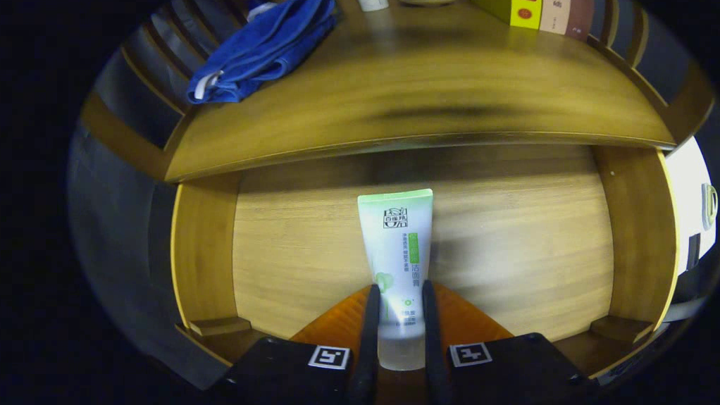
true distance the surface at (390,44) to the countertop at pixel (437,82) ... 86 mm
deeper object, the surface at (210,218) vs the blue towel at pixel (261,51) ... the surface at (210,218)
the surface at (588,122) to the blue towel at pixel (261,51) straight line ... 275 mm
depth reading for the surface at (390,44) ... 162 mm
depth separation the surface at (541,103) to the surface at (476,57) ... 28 mm
